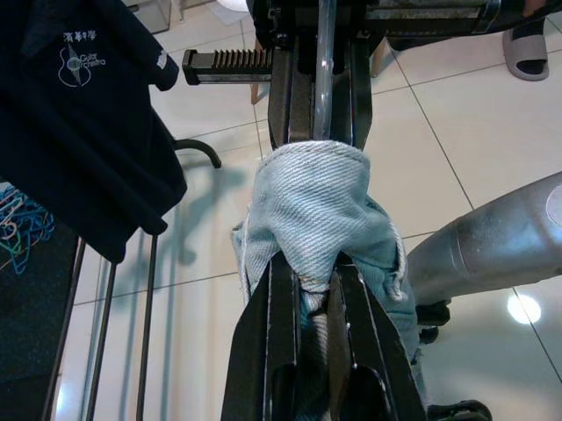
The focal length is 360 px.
Query: So how far away from us is the point at x=238, y=385 in this picture (centimeters)?
Result: It's 6.4 centimeters away.
Query: Please identify which of the point at x=162, y=50 and the point at x=364, y=306 is nearest the camera.
Result: The point at x=364, y=306, by the look of it.
Query: Of the two, the point at x=195, y=213 and the point at x=157, y=72, which one is farther back?
Result: Looks like the point at x=195, y=213.
Query: Relative to the camera, is the point at x=78, y=106 farther off than the point at x=531, y=67? Write 1 for yes and 0 for no.
Result: 0
Query: what is distance between the point at x=364, y=306 and the point at x=195, y=213
(Unit: centimeters)
Result: Best guess: 106.1 centimeters.
